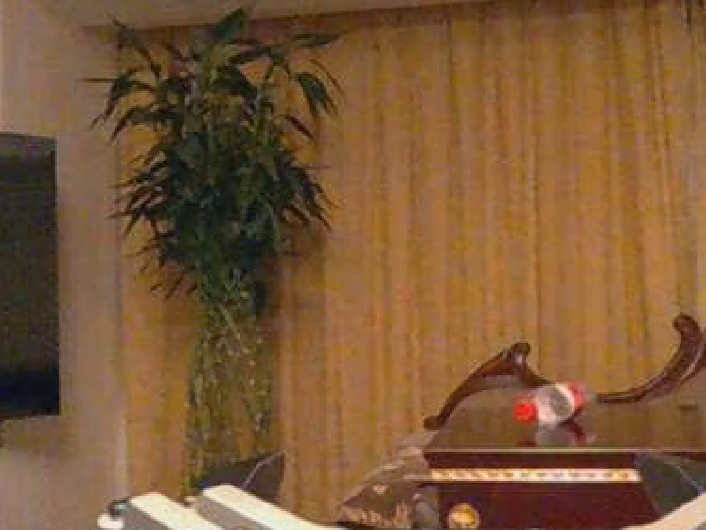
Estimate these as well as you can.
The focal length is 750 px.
Say the depth of the point at 460,269. Use metres. No need to be exact.
3.1 metres.
So how far away from us is the point at 472,27 in this picture (metres)? No need to be exact.
3.2 metres.
i need the depth for the point at 326,241
Use metres. No need to be exact.
3.3 metres.
closer to camera: the point at 597,14 or the point at 250,258?
The point at 250,258.
Compute the depth of the point at 684,80 in camera coordinates. Use metres. No need to be exact.
3.0 metres.
